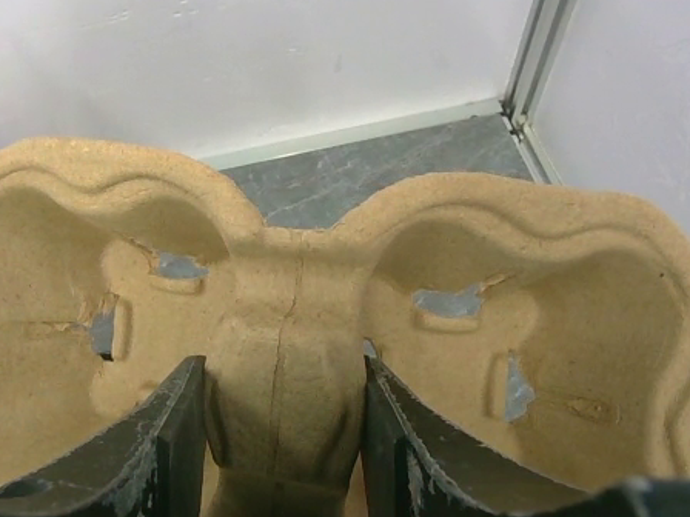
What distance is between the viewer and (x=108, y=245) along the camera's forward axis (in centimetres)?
17.6

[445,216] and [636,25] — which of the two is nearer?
[445,216]

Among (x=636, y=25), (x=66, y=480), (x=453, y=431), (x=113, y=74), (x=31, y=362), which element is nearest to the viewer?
(x=66, y=480)

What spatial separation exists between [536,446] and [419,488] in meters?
0.11

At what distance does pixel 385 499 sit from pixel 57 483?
5.0cm

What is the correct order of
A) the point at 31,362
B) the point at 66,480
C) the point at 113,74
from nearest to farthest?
the point at 66,480 → the point at 31,362 → the point at 113,74

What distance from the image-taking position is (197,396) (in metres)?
0.12

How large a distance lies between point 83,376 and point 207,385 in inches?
2.71

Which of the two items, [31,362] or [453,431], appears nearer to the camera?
[453,431]

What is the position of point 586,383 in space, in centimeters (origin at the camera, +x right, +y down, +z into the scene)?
(6.3, 3.3, 16.3)

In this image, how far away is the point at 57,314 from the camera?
16.9 cm

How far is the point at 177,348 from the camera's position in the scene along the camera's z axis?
0.572 feet

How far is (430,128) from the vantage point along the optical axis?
70.9cm

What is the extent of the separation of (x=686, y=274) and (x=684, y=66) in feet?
1.40

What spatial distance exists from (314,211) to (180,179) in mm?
513

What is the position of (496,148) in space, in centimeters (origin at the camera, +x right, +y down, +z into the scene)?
(16.7, -12.2, 69.1)

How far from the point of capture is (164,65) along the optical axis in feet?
1.93

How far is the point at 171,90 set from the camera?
0.61 meters

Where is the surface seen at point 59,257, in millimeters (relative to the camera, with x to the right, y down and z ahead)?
(-83, 0, 168)

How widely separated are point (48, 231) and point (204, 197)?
2.33 inches

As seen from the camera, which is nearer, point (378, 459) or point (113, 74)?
point (378, 459)

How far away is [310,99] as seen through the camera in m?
0.67

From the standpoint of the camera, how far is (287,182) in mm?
666
